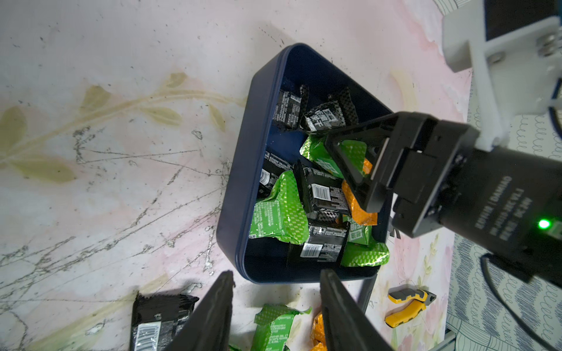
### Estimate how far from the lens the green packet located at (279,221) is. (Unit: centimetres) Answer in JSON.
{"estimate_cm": 18.6}

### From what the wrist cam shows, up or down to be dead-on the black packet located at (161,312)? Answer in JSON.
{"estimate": "down"}

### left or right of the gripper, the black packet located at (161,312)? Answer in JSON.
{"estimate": "left"}

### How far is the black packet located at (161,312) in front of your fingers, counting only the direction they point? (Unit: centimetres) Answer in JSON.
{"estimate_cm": 2.8}

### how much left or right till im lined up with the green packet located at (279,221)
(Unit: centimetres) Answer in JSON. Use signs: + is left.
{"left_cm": -0.3}

